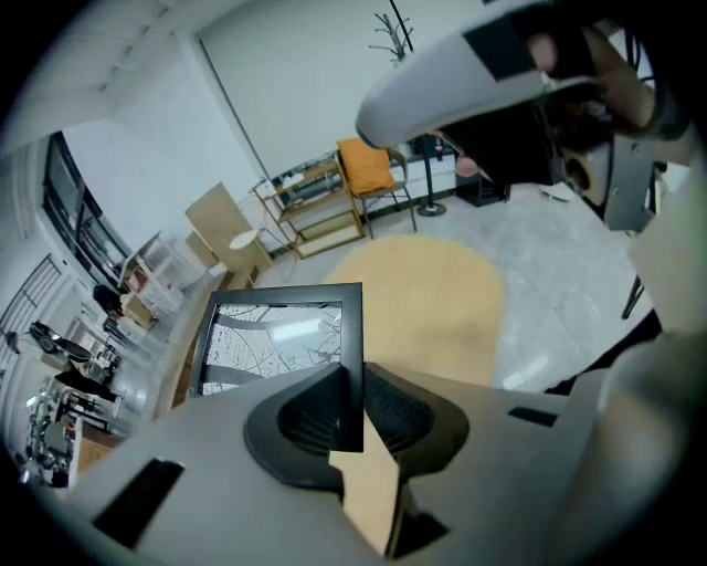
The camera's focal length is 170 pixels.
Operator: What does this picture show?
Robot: A wide-angle view of a bright room with a chair, shelving and clutter, seen from a gripper holding a dark-framed object, with a hand and another grey device at the upper right.
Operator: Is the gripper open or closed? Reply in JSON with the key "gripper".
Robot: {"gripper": "closed"}
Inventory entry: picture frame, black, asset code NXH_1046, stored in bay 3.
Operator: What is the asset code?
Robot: The asset code is NXH_1046.
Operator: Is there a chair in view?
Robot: Yes, there is a chair near the back wall.
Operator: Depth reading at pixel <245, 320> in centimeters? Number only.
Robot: 13.1
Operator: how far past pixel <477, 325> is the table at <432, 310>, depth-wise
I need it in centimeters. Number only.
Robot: 6.6
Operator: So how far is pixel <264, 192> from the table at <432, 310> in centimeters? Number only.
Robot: 144.8
